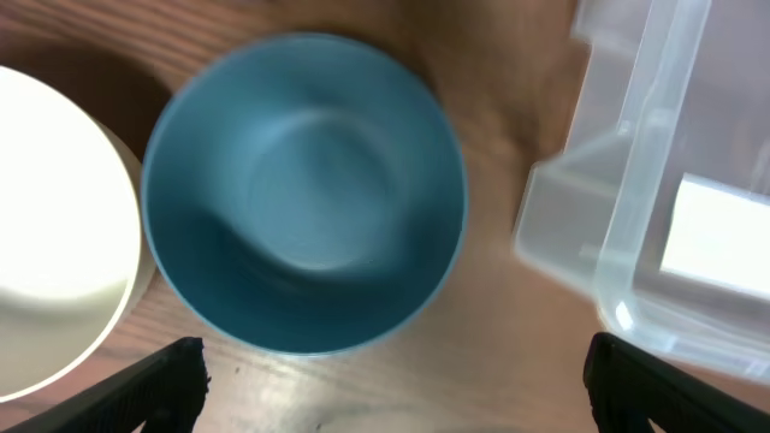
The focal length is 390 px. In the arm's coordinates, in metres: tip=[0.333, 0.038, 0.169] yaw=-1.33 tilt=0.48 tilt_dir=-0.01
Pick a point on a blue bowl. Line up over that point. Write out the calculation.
Blue bowl: pixel (306, 190)
Where the gripper would land: (353, 267)
Error right in the picture ≈ -0.033 m
Error up in the picture ≈ 0.052 m
Picture right, in the arm's axes = (cos(yaw), sin(yaw)) = (cos(-1.33), sin(-1.33)) = (0.238, -0.971)
Picture up, in the arm's axes = (-sin(yaw), cos(yaw)) = (0.971, 0.238)
Move = error right · picture right + error up · picture up = -0.033 · (0.238, -0.971) + 0.052 · (0.971, 0.238) = (0.043, 0.044) m
New position = tip + move = (0.333, 0.038) + (0.043, 0.044) = (0.376, 0.082) m
Length of the move = √(0.043² + 0.044²) = 0.062 m
Lined up already (within 0.02 m)? 0.062 ≥ 0.02, so no
